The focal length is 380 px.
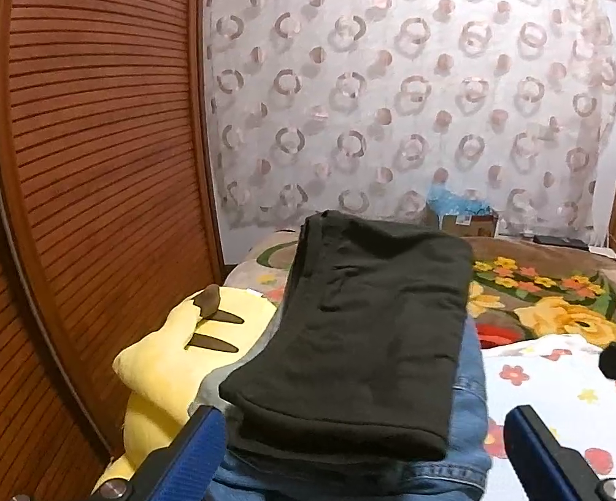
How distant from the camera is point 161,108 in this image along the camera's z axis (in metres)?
0.835

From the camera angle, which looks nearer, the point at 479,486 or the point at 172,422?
the point at 479,486

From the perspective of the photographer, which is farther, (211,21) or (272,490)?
(211,21)

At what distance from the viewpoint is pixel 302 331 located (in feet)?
0.789

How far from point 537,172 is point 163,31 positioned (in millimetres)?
1799

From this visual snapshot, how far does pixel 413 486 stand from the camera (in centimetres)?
16.9

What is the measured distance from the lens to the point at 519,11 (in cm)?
142.9

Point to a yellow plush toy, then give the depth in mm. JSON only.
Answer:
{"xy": [178, 342], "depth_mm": 524}

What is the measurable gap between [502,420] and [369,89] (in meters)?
1.765

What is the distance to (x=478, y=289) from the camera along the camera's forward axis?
0.999m

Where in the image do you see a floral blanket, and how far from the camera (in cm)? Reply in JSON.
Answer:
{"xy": [558, 317], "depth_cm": 85.1}

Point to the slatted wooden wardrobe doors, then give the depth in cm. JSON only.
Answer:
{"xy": [67, 145], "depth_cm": 54.2}

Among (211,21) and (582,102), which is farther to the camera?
(211,21)

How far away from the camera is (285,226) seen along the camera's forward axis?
210.6cm

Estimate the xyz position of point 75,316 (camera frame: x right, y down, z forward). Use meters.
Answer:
(-0.415, 0.096, 0.571)

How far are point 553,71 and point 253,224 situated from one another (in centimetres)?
183.1

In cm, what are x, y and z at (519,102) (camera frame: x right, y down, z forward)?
(102.2, -80.0, 160.8)

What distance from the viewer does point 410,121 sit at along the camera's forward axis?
1779 mm

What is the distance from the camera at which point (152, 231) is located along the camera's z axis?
0.843 m

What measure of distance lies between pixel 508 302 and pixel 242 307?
0.713 meters

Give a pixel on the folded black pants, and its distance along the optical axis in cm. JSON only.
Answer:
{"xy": [368, 342], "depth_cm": 21.5}
